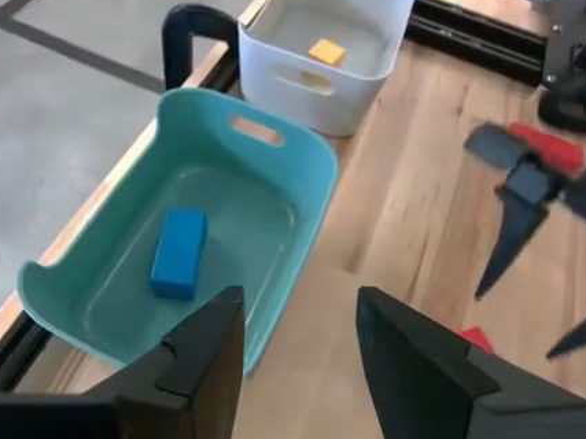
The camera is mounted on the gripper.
Prompt: Which is nearer to the camera, would you say: the blue block at pixel 179,251 or the point at 196,194?
Response: the blue block at pixel 179,251

Prompt: What is the distance between the camera and the point at 54,431?
Response: 3.3 centimetres

Prompt: What's the camera's distance to the point at 482,28?
Response: 54.7 centimetres

